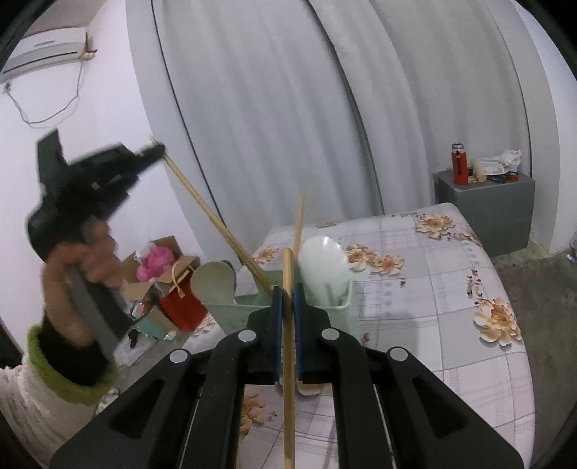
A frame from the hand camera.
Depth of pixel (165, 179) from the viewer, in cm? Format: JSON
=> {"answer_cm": 107.3}
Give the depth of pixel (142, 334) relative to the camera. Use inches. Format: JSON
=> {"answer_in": 45.4}
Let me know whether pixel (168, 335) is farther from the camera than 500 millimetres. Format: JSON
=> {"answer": true}
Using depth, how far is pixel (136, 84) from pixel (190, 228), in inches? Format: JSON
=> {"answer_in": 37.7}
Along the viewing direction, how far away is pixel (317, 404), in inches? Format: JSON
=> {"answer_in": 8.7}
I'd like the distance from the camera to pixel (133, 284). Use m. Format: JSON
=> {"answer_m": 1.139}
